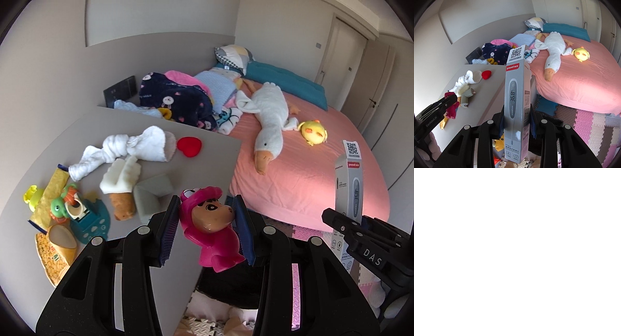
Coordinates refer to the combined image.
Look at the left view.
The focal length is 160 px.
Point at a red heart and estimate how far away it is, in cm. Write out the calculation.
Location: (189, 146)
Opposite edges: (181, 137), (198, 153)
Size in pixels = √((198 − 181)² + (153 − 137)²) = 23 px
Real size ≈ 4.5 cm
Depth = focal length × real size ÷ size in pixels = 160 × 4.5 ÷ 23 = 31.3 cm
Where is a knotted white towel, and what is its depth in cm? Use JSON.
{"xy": [121, 149], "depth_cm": 25.7}
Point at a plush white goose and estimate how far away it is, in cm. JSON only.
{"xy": [269, 121], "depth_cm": 81.3}
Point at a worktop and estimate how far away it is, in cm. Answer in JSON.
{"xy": [214, 165], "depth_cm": 29.8}
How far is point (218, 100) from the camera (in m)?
0.776
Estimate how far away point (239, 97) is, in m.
0.925
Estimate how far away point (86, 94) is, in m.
0.363
